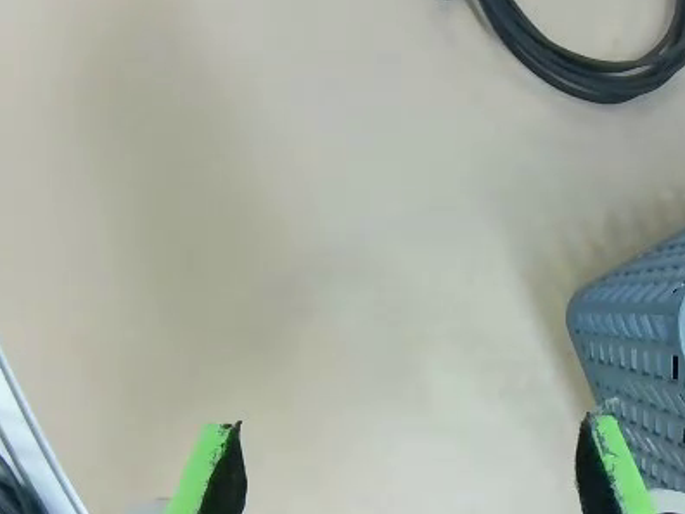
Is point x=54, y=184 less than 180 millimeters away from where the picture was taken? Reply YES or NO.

NO

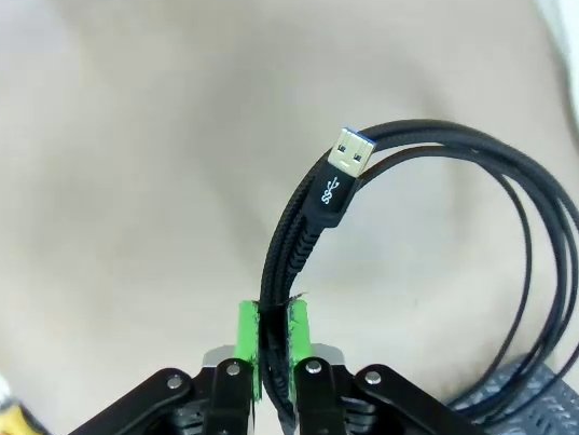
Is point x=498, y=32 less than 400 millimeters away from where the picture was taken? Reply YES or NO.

YES

